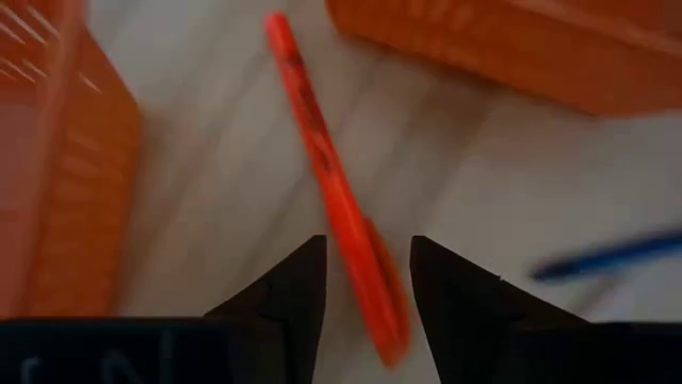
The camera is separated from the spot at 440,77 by 14 cm.
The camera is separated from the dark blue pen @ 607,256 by 13 cm.
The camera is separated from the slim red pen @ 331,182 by 13 cm.
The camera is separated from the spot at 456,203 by 13 cm.
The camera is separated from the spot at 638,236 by 14 cm.
